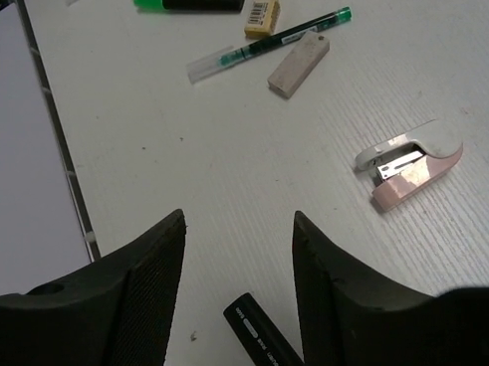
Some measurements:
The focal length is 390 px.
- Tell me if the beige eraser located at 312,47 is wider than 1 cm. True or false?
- true
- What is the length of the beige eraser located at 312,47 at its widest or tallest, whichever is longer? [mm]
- about 56 mm
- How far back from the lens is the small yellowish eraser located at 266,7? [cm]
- about 32.1 cm
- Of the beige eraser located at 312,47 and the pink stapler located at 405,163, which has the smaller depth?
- the pink stapler
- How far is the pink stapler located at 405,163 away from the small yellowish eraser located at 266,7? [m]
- about 0.172 m
